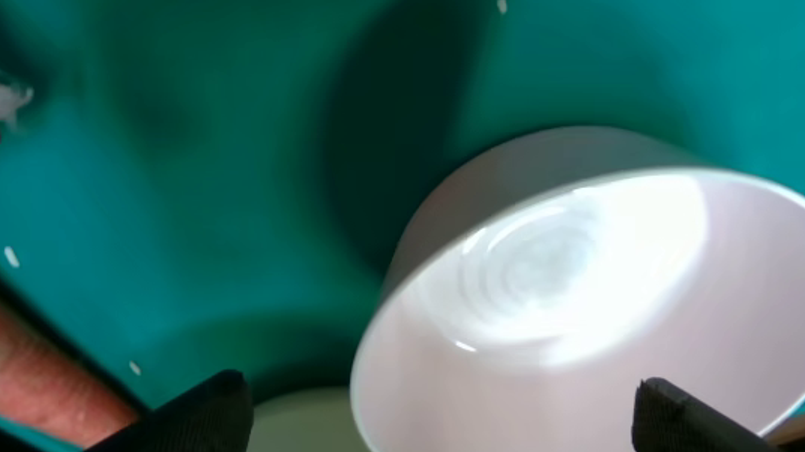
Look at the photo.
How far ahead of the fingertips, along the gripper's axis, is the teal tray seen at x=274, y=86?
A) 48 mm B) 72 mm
A
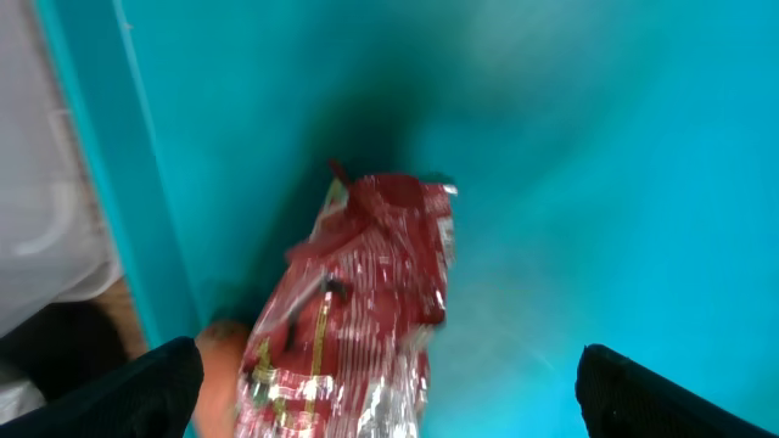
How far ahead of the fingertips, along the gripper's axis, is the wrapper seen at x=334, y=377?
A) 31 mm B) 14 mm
A
